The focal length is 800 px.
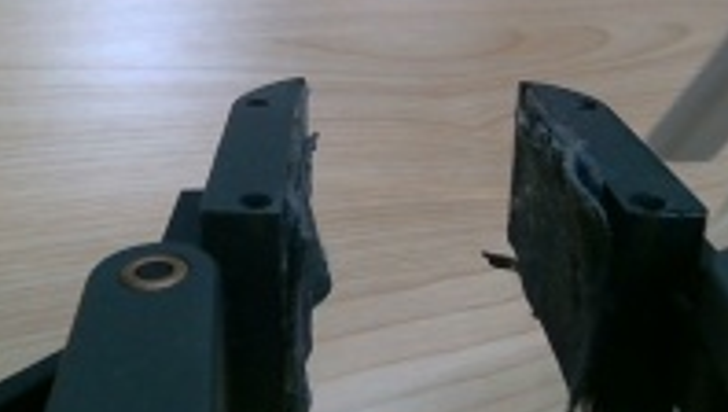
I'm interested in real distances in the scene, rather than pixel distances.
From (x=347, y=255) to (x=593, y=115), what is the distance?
106 mm

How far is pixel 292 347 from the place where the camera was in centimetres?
8.5

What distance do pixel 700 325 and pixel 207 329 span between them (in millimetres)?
45

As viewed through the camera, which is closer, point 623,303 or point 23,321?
point 623,303

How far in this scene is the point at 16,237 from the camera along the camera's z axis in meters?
0.171

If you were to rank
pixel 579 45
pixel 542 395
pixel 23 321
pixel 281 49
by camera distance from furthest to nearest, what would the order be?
pixel 579 45
pixel 281 49
pixel 542 395
pixel 23 321

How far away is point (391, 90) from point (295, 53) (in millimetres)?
32

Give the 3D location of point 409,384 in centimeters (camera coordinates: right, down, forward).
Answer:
(1.0, 3.8, 17.6)

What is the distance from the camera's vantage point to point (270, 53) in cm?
24.3

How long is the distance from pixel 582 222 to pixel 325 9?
0.199 meters

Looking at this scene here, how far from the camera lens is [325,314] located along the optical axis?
0.182m

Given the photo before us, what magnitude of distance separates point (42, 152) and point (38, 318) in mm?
47

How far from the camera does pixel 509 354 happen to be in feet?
0.621

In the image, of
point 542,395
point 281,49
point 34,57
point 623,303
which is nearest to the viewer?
point 623,303

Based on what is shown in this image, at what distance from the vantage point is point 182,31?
23.8 centimetres

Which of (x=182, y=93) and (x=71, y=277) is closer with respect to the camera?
(x=71, y=277)

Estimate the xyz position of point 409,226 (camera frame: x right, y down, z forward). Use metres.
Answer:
(0.012, 0.005, 0.209)

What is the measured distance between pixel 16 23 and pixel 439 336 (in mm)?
144

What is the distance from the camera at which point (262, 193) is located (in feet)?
0.266

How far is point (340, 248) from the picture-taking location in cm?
19.7

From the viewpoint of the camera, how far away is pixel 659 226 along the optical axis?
0.078 meters

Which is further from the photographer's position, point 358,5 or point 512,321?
point 358,5

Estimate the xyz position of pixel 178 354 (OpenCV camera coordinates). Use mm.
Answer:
(-15, 11, 63)
